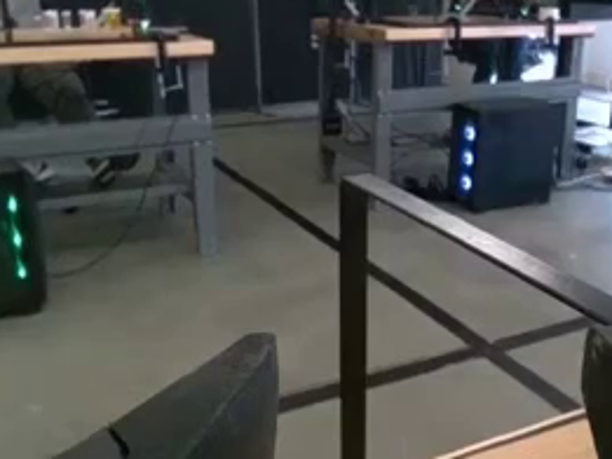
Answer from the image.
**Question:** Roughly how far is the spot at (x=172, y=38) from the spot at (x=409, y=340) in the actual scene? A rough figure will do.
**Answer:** ~1.2 metres

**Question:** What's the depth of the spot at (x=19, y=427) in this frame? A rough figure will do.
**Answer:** ~1.9 metres

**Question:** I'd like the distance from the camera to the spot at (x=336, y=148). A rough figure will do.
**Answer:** ~3.7 metres

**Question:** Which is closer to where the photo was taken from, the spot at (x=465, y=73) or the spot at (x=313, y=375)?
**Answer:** The spot at (x=313, y=375)

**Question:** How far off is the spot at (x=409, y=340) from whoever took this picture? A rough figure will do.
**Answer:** ~2.2 metres

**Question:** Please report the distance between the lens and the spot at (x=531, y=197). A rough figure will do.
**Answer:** ~3.3 metres

